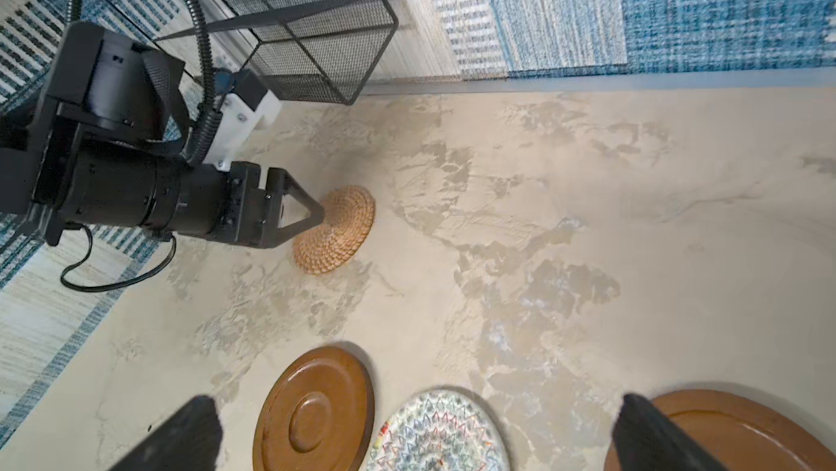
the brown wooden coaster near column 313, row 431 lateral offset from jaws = left 85 millimeters
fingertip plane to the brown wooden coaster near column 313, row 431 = 148 millimeters
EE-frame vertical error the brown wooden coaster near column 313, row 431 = down 215 millimeters
